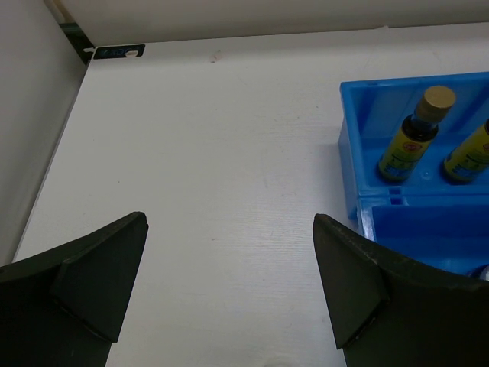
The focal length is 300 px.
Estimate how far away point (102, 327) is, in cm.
10.6
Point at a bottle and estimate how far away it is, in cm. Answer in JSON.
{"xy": [418, 130], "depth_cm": 32.2}
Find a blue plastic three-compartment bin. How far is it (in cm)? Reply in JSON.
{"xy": [430, 219], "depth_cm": 32.0}
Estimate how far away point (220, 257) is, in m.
0.408
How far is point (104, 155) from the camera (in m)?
0.508
